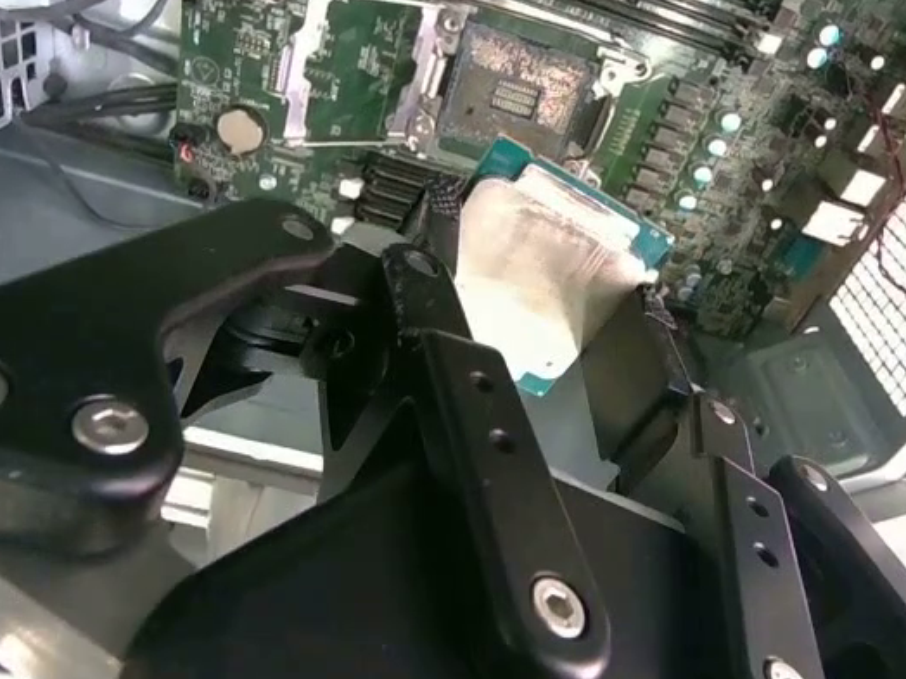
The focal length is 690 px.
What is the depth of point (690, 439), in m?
0.110
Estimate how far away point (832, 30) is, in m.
0.272
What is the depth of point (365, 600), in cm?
6.2
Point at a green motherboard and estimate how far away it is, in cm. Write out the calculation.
Position in the image: (678, 49)
Opposite edges: (180, 118), (865, 118)
Size in the image = 865 − 180 = 685 px
Physical size ≈ 30.4 cm
Depth = focal length × physical size / size in the image = 690 × 30.4 / 685 = 30.6 cm
